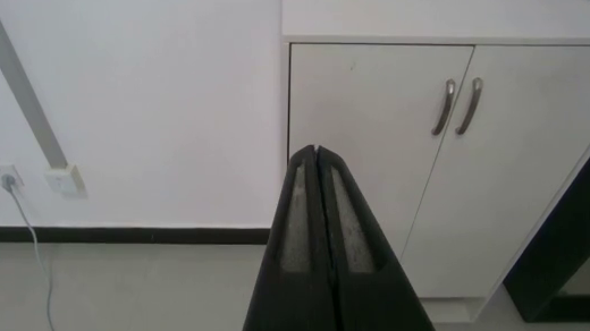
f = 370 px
**Question:** Where in the image do you see the cabinet, and how far from the camera (in inches)?
**Answer:** 457,135, 22.4in

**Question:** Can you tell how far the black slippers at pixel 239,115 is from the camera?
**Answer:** I don't see the black slippers anywhere in the frame.

